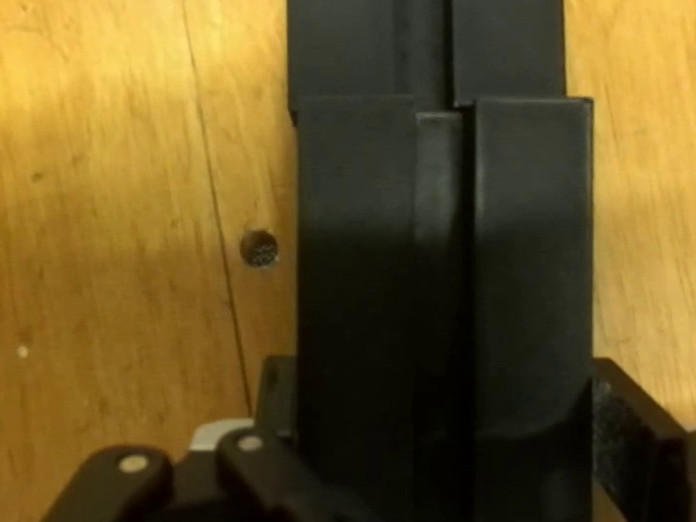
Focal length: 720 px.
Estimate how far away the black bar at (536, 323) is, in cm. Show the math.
True size ≈ 2.5 cm
Opposite edges: (474, 323), (591, 323)
Apparent size = 591 - 474 = 117 px
Distance = focal length × true size / apparent size = 720 × 2.5 / 117 = 15.4 cm
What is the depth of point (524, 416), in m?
0.152
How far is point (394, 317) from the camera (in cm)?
15.2
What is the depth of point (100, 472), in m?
0.110
